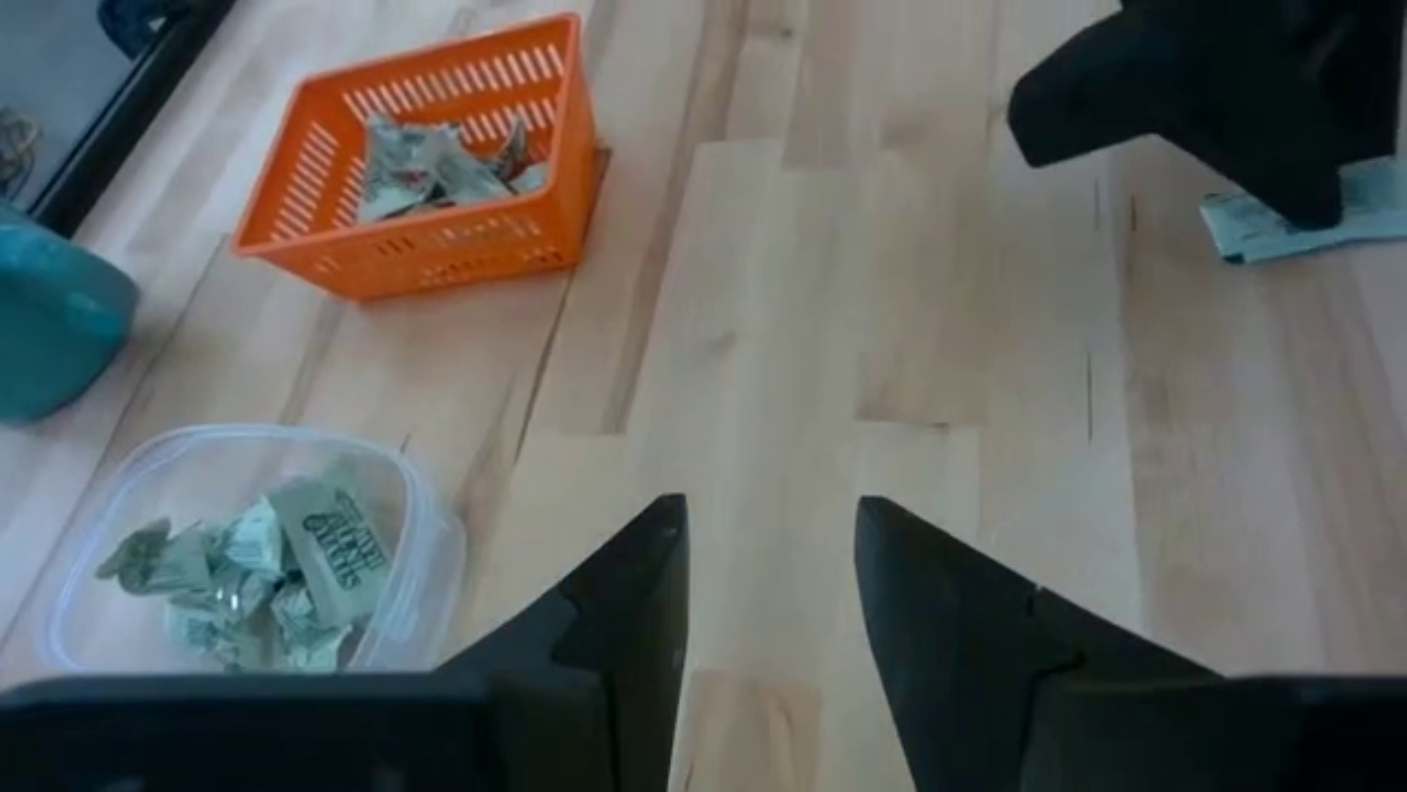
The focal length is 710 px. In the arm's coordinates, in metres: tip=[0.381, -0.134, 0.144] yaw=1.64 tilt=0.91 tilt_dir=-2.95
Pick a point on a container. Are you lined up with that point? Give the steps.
Container: pixel (203, 471)
Where the gripper would land if lowered vertically: (814, 687)
Offset right in the image ≈ -0.272 m
Offset up in the image ≈ 0.104 m
Image right, in the arm's axes = (cos(yaw), sin(yaw)) = (cos(1.64), sin(1.64)) = (-0.069, 0.998)
Image up, in the arm's axes = (-sin(yaw), cos(yaw)) = (-0.998, -0.069)
Move = offset right * image right + offset up * image up = -0.272 * (-0.069, 0.998) + 0.104 * (-0.998, -0.069) = (-0.085, -0.279) m
Target = tip + move = (0.381, -0.134) + (-0.085, -0.279) = (0.296, -0.413) m
Distance to move = sqrt((-0.085)^2 + (-0.279)^2) = 0.292 m
Lined up (within 0.02 m)? 0.292 >= 0.02, so no
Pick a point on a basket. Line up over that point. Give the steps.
Basket: pixel (471, 80)
Where the gripper would land if lowered vertically: (814, 687)
Offset right in the image ≈ -0.142 m
Offset up in the image ≈ 0.275 m
Image right, in the arm's axes = (cos(yaw), sin(yaw)) = (cos(1.64), sin(1.64)) = (-0.069, 0.998)
Image up, in the arm's axes = (-sin(yaw), cos(yaw)) = (-0.998, -0.069)
Move = offset right * image right + offset up * image up = -0.142 * (-0.069, 0.998) + 0.275 * (-0.998, -0.069) = (-0.265, -0.161) m
Target = tip + move = (0.381, -0.134) + (-0.265, -0.161) = (0.116, -0.295) m
Distance to move = sqrt((-0.265)^2 + (-0.161)^2) = 0.310 m
Lined up before moving (within 0.02 m)? 0.310 >= 0.02, so no
